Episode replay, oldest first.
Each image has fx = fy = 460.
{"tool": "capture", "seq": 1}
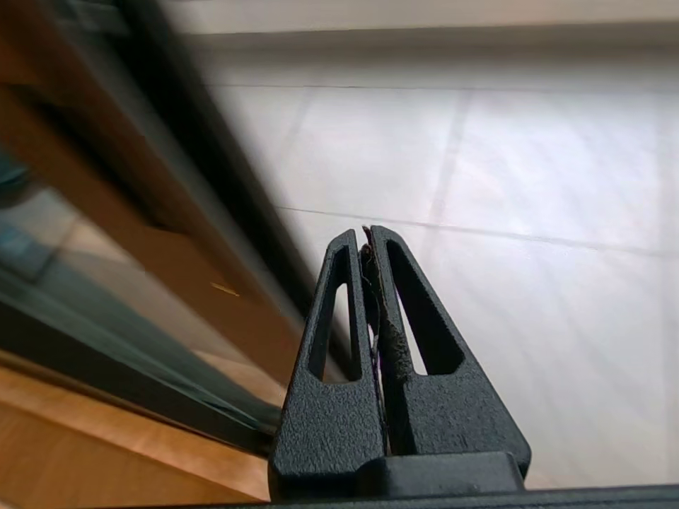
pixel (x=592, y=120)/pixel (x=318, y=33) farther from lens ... pixel (x=318, y=33)
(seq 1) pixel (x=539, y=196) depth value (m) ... 1.45
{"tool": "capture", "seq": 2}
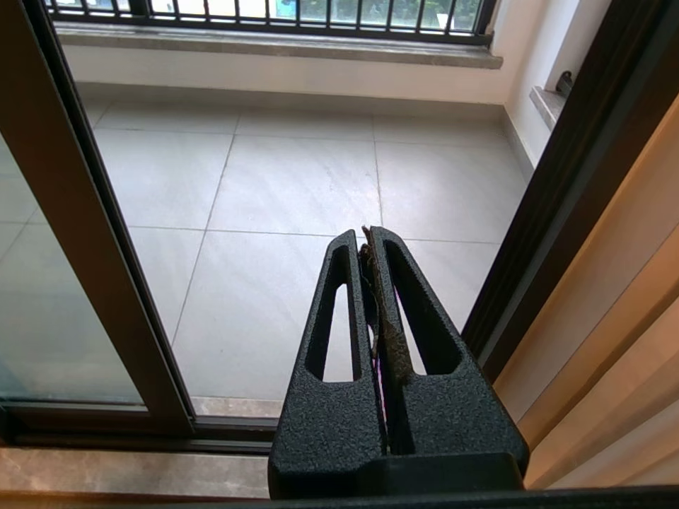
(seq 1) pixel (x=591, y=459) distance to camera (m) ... 1.08
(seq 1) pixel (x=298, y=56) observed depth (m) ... 2.07
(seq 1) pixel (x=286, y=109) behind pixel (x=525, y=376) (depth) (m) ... 0.71
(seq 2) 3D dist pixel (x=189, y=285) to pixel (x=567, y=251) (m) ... 1.22
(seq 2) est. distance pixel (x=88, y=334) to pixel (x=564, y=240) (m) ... 0.78
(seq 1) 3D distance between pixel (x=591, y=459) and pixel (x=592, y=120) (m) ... 1.06
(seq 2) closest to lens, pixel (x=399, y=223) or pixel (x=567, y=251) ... pixel (x=567, y=251)
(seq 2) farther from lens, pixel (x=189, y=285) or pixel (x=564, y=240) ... pixel (x=189, y=285)
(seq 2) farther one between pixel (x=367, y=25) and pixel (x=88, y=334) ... pixel (x=367, y=25)
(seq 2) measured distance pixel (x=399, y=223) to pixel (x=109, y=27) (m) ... 1.60
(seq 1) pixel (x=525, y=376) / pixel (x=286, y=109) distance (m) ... 1.37
